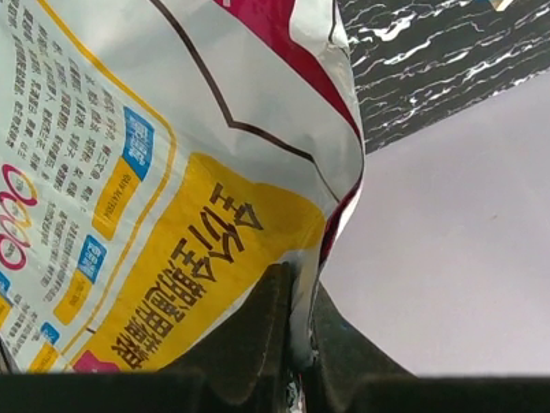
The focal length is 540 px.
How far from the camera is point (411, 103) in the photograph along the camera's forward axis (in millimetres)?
668

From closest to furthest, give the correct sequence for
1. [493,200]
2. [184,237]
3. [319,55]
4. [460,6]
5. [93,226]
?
[319,55] < [184,237] < [93,226] < [460,6] < [493,200]

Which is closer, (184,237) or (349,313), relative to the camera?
(184,237)

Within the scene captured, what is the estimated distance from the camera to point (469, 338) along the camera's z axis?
2.265 ft

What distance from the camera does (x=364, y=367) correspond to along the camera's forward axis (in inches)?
3.11

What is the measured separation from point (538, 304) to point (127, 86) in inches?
26.24

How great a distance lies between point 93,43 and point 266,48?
0.176 ft

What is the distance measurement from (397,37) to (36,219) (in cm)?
42.3

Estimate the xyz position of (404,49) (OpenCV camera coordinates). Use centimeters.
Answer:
(13.5, -16.4, 55.6)

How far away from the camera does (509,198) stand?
0.73 metres

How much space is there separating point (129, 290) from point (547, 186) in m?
0.67

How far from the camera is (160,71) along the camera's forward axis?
0.533 feet

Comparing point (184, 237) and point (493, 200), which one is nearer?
point (184, 237)

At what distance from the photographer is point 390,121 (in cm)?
69.3

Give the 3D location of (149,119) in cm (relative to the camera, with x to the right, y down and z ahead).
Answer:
(-3.9, -2.7, 16.9)

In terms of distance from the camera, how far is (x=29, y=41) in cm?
17.7

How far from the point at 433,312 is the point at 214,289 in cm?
59.2

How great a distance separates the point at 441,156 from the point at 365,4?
1.155 feet

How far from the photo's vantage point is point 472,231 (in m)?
0.73

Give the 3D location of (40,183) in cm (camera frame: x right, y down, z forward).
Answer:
(-8.7, -0.8, 20.2)

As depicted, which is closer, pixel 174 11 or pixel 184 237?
pixel 174 11

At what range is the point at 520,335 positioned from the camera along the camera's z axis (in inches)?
26.65

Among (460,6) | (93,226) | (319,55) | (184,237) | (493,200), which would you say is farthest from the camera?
(493,200)
